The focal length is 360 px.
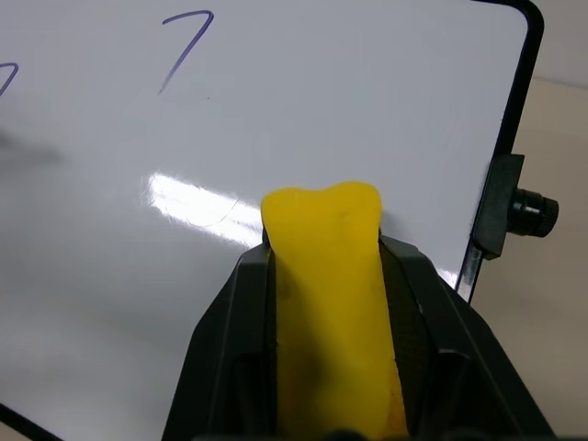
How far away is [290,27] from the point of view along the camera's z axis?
0.148 meters

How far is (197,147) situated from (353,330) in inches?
3.49

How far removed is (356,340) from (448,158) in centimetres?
6.9

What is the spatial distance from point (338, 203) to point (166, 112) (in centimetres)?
8.6

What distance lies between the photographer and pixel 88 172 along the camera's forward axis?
0.139 m

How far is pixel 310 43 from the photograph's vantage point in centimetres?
14.4

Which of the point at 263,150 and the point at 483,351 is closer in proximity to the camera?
the point at 483,351

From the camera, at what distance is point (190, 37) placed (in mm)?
156

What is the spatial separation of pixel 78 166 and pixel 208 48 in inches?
2.83

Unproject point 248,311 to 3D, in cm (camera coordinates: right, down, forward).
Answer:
(-0.8, 1.7, 6.8)

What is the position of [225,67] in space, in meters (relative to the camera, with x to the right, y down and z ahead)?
(-0.026, -0.062, 0.148)

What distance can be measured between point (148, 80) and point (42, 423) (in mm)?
129

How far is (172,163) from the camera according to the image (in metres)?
0.135

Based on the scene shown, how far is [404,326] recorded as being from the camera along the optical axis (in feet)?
0.246

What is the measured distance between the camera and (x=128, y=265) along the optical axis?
0.123 meters

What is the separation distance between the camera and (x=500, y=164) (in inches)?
4.31

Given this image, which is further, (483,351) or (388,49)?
(388,49)

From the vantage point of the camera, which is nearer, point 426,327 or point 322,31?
point 426,327

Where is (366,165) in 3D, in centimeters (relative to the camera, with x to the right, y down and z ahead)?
(2.6, -1.8, 12.4)

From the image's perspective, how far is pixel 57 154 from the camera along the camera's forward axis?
0.144 metres

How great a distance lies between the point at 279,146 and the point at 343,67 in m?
0.040
